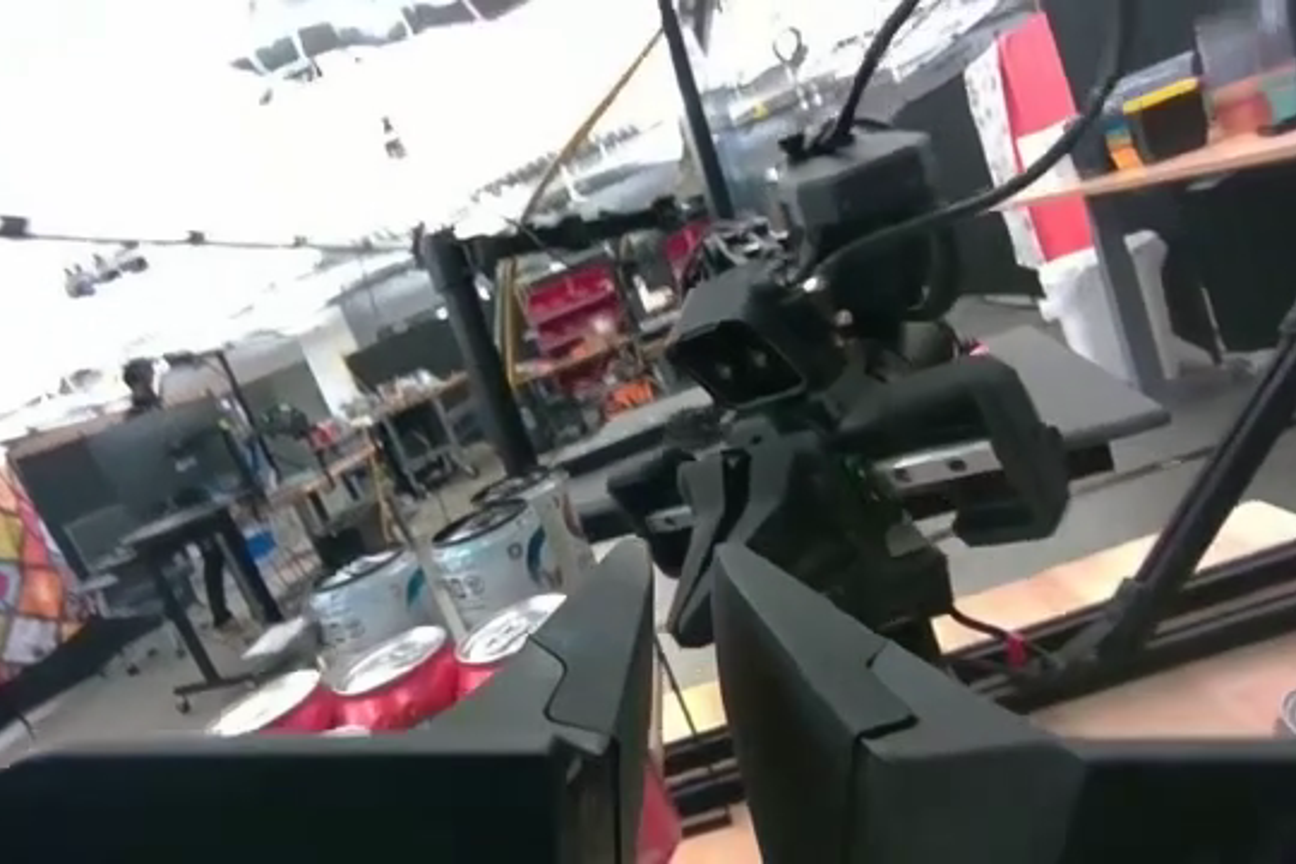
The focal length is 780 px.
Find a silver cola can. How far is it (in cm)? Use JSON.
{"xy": [495, 562], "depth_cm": 37.4}
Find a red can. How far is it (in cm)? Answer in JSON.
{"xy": [394, 687], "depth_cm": 33.0}
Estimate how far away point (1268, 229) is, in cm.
263.1
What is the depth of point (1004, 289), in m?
4.537
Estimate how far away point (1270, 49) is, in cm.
208.7
